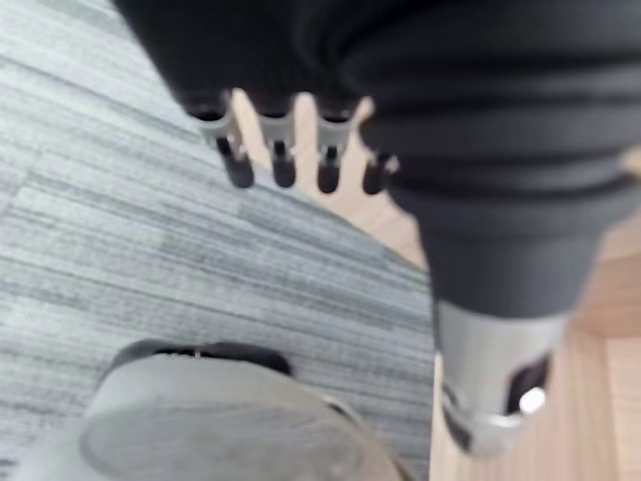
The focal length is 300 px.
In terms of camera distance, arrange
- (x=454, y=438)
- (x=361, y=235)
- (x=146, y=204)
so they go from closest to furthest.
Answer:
1. (x=454, y=438)
2. (x=146, y=204)
3. (x=361, y=235)

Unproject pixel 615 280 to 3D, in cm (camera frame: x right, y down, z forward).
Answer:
(31.3, 3.6, 32.8)

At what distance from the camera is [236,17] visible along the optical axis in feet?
0.177

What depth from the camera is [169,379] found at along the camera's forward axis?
181 millimetres

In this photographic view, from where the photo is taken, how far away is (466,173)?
49mm

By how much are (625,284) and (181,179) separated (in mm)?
544

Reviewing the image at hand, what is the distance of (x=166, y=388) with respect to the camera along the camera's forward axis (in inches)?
6.71

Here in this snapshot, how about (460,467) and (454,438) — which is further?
(460,467)

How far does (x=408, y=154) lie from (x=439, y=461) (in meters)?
0.506

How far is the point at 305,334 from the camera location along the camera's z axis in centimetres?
41.4

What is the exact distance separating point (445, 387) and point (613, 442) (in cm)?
67.4

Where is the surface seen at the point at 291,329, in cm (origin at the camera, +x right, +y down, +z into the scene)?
(-4.9, 11.0, 40.9)

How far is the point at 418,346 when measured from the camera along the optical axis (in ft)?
1.580

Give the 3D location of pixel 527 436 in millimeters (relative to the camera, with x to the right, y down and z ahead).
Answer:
(286, 272, 432)

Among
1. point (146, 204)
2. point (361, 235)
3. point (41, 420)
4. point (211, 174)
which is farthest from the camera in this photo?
point (361, 235)

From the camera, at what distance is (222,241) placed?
0.403m

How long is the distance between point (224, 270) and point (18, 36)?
0.388 metres

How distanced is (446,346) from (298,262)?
1.238ft

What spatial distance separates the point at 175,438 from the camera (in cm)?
12.8

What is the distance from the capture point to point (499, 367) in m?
0.062

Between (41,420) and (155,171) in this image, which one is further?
(155,171)

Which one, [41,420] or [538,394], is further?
[41,420]

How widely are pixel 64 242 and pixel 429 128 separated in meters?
0.419
